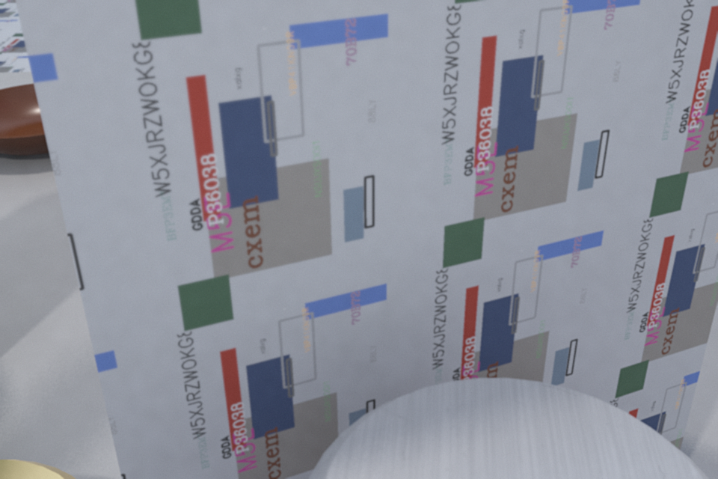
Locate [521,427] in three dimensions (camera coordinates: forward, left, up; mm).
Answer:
(146, -30, -35)

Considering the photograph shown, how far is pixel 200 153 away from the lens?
0.146m

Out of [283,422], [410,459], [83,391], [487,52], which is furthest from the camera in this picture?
[83,391]

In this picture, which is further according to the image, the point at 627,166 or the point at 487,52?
the point at 627,166

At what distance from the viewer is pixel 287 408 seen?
0.183 metres

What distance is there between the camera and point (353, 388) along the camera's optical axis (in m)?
0.188

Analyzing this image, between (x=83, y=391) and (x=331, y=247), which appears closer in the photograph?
(x=331, y=247)

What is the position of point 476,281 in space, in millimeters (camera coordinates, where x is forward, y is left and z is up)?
(188, -28, -10)

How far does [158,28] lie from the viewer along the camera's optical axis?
13.3 cm

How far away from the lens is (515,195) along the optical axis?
181 mm

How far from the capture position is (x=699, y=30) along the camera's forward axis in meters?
0.181

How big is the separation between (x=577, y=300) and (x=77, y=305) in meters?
0.261

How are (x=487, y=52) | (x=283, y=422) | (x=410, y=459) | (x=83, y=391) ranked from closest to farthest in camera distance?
(x=410, y=459)
(x=487, y=52)
(x=283, y=422)
(x=83, y=391)

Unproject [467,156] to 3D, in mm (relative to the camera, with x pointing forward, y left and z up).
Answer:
(171, -23, 18)

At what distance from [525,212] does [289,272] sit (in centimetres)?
5.9

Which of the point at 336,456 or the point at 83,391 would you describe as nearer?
the point at 336,456

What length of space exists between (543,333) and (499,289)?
2.3cm

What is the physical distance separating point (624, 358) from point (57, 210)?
0.357 m

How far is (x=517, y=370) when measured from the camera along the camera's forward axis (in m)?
0.209

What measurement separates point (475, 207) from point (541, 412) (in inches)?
1.96

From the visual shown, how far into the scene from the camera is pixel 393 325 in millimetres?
184

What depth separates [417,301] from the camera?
0.184m

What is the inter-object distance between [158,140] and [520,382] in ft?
0.276
